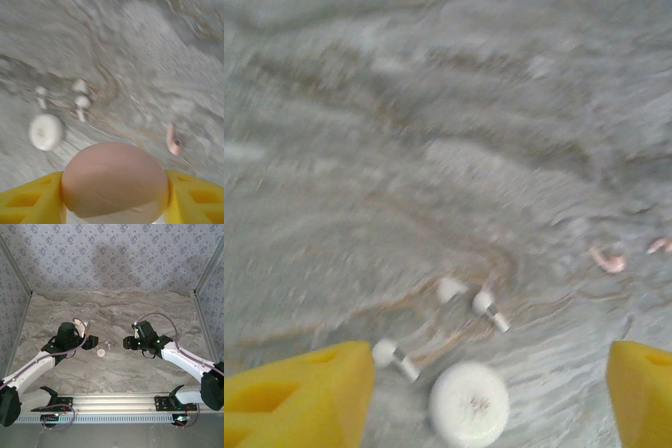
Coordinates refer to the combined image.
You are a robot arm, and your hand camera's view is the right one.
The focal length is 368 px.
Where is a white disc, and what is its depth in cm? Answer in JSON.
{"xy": [469, 403], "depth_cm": 21.3}
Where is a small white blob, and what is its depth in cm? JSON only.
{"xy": [451, 287], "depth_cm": 26.4}
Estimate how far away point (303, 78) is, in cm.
30.6
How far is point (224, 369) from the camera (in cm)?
20.1
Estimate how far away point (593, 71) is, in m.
0.45
